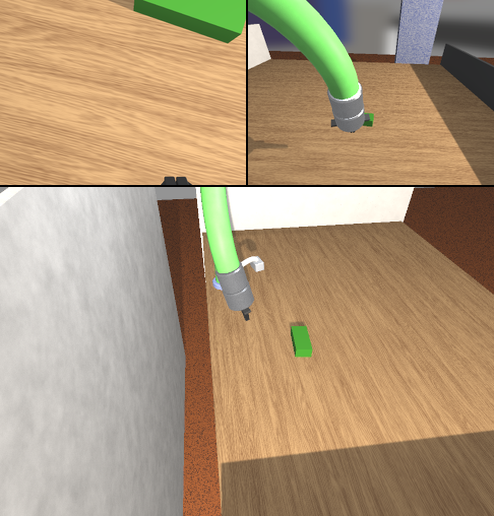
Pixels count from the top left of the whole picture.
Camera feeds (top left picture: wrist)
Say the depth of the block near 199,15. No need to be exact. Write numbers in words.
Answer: Twenty-four centimetres
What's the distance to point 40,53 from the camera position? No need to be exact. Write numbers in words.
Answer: Twenty-seven centimetres
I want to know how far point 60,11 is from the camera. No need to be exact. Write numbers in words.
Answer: Twenty-eight centimetres
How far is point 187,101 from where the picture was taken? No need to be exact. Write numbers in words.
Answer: Twenty-seven centimetres
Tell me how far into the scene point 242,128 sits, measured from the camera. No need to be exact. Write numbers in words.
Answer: Twenty-six centimetres
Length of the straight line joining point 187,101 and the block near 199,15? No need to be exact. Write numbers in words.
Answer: Nine centimetres
